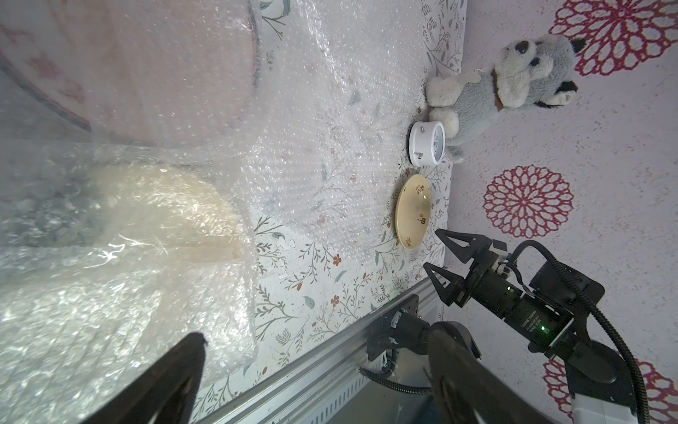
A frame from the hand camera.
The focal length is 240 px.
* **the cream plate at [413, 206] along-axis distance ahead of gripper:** 38.3 centimeters
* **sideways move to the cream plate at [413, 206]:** right: 19.0 centimeters
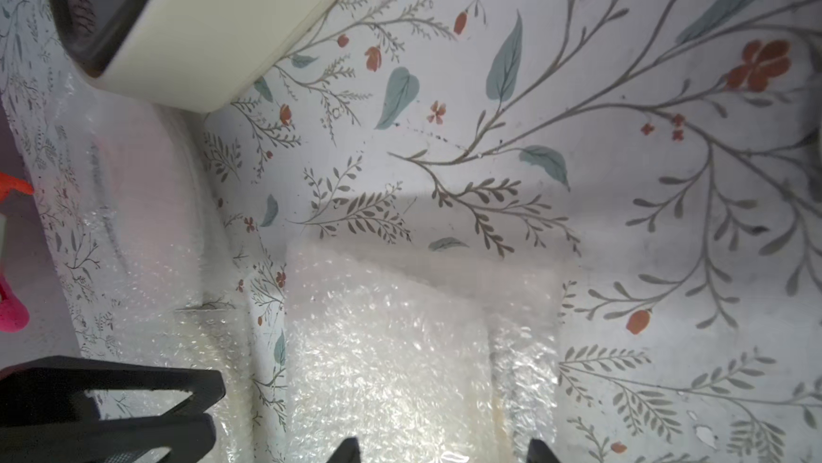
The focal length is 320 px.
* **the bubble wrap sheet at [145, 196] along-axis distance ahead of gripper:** 19.5 centimeters
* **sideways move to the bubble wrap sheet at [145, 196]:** left: 24.6 centimeters
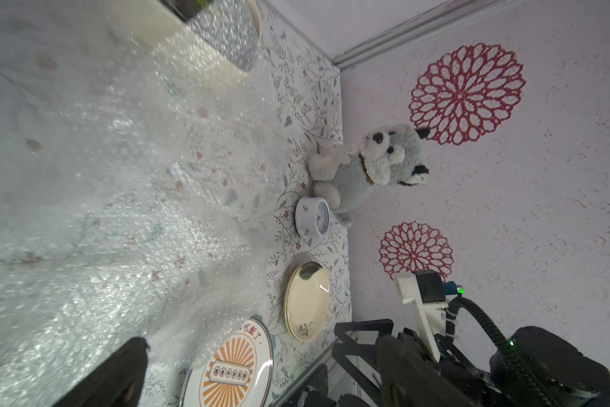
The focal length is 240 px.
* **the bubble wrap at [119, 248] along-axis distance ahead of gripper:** 15.2 centimeters
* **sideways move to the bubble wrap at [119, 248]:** left: 15.8 centimeters
